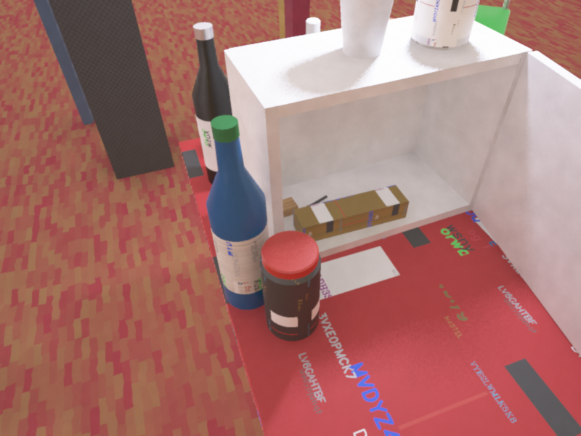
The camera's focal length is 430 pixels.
1. Order the bottle at (237, 219) and the spot at pixel (306, 214) by distance to the camera: which is closest? Answer in a sentence.
Checking the bottle at (237, 219) against the spot at pixel (306, 214), the one with less depth is the bottle at (237, 219).
2. Which is at less depth: the box at (351, 213) or the jar at (291, 284)? Answer in a sentence.
The box at (351, 213) and the jar at (291, 284) differ in depth, and the closer of them is the jar.
3. If you measured from the camera, how much farther would the spot at pixel (176, 174) be than the spot at pixel (212, 269) in centimetres? Answer in a sentence.
The depth of the spot at pixel (176, 174) minus the depth of the spot at pixel (212, 269) comes out to 43.2 cm.
4. what is distance of the spot at pixel (376, 216) to the camera
I need it in centimetres. Answer in a sentence.
Relative to the camera, the spot at pixel (376, 216) sits at a depth of 74.1 cm.
